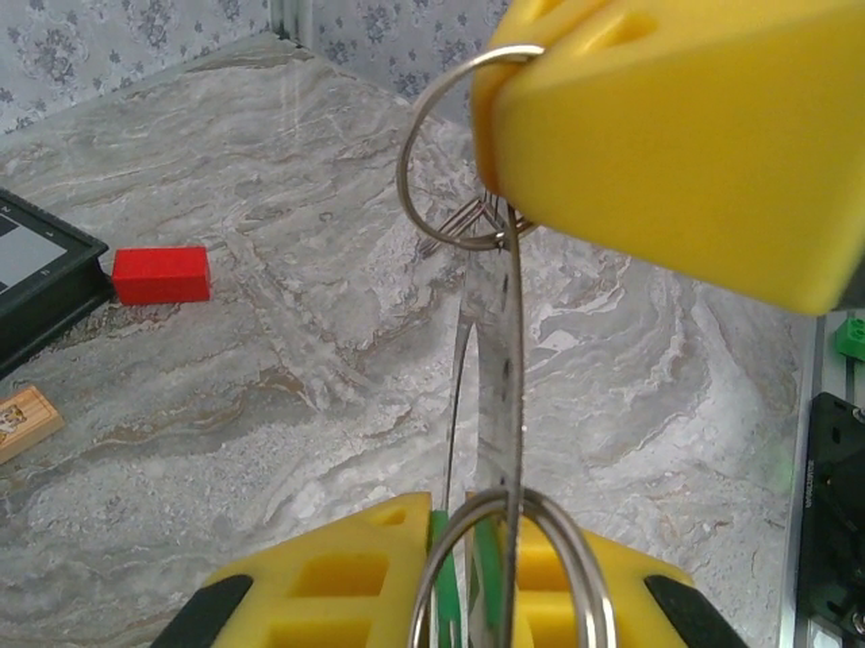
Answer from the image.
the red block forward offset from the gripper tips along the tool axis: 0.28 m
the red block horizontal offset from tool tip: 0.20 m to the left
